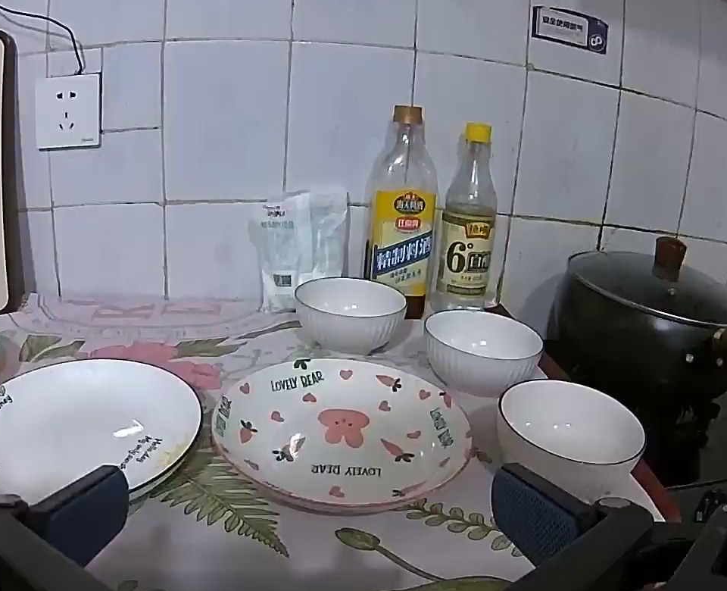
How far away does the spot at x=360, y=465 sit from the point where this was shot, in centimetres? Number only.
41.0
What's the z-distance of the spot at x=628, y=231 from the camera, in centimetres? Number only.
78.8
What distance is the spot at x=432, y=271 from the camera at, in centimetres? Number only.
71.8
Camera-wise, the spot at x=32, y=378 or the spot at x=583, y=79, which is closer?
spot at x=32, y=378
